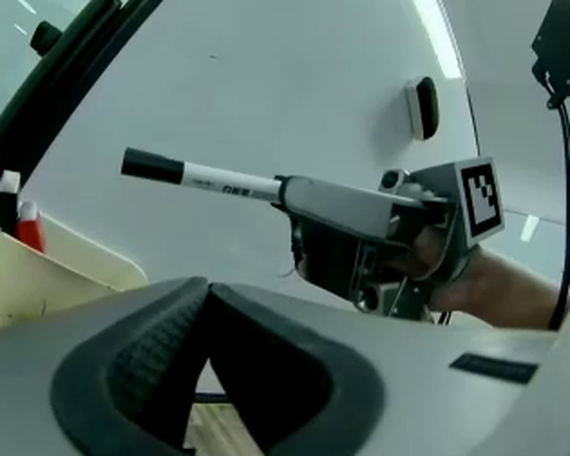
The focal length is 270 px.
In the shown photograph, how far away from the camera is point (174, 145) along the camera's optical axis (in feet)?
0.673

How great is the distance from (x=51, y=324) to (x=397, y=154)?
509 millimetres

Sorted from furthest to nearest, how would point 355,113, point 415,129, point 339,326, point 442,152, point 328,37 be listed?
1. point 442,152
2. point 415,129
3. point 355,113
4. point 328,37
5. point 339,326

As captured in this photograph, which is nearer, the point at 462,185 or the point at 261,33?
the point at 462,185

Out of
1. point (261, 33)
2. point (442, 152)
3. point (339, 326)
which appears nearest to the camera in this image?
point (339, 326)

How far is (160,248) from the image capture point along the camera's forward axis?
0.232 m

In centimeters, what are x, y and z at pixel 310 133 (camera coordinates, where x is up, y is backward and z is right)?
(10.7, -30.7, 3.2)

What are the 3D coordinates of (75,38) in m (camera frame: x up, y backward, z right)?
(0.118, -0.113, -0.134)

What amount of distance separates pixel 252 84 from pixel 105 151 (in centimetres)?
14.9

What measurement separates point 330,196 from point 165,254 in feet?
0.504

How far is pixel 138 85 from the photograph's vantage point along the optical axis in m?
0.165

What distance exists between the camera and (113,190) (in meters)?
0.185

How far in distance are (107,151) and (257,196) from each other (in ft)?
0.390

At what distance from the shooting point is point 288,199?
0.606 feet

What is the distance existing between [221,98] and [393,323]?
0.213 metres

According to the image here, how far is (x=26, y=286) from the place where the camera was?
12.3cm

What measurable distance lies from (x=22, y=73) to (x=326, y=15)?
105.9 cm

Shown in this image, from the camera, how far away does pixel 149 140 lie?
0.620 ft

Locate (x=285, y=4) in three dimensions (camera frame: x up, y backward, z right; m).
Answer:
(0.226, -0.224, 0.013)

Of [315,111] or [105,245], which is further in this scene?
[315,111]

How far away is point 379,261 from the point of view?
227 millimetres

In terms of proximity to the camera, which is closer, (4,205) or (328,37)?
(4,205)

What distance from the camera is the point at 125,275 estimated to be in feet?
0.706
